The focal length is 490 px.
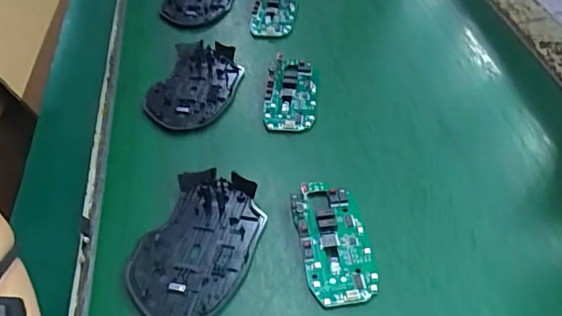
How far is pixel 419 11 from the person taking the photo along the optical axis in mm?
554

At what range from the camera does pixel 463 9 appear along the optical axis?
1.730 feet

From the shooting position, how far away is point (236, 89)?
42.5cm

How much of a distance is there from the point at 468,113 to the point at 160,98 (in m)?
0.297

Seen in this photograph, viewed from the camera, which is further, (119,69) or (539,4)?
(539,4)

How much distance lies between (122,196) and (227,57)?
0.162 m

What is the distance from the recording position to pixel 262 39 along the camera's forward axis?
0.465m

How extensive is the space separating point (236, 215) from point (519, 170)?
0.232 meters

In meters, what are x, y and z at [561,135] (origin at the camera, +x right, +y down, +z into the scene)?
(0.233, -0.019, 0.404)

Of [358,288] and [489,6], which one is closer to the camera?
[358,288]

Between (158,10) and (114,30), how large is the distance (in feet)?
0.155

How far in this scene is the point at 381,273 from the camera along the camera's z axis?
12.37 inches

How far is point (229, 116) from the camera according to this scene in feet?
1.346

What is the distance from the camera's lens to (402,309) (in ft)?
0.992

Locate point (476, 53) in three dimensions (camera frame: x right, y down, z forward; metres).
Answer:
(0.183, -0.097, 0.461)

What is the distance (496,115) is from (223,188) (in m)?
0.278

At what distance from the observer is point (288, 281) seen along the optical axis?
31.2cm

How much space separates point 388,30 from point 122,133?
1.165 feet

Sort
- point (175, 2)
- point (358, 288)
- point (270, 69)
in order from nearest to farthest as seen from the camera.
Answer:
point (358, 288)
point (270, 69)
point (175, 2)

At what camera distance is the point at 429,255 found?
1.110 feet

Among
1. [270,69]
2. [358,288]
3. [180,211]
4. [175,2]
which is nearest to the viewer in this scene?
[358,288]

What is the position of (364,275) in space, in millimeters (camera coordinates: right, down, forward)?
(53, 75, 309)

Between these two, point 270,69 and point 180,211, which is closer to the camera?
point 180,211
